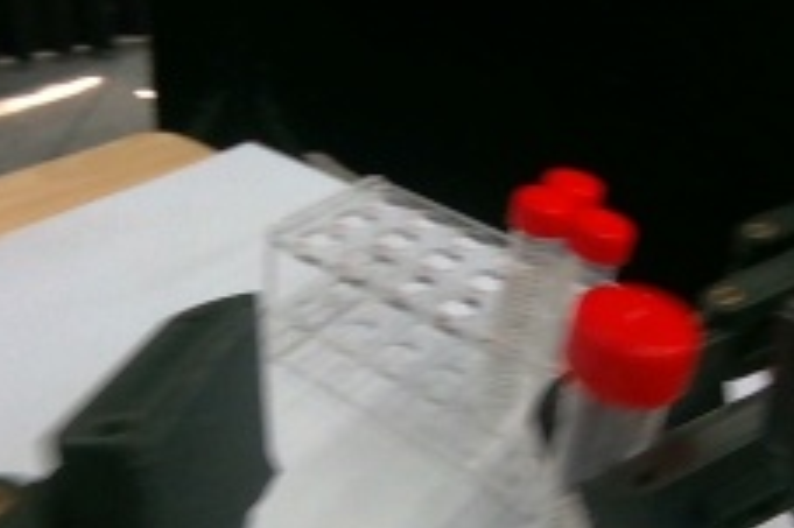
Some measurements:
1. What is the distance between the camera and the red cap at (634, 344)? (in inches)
4.7
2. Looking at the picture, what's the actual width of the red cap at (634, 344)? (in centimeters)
2.1
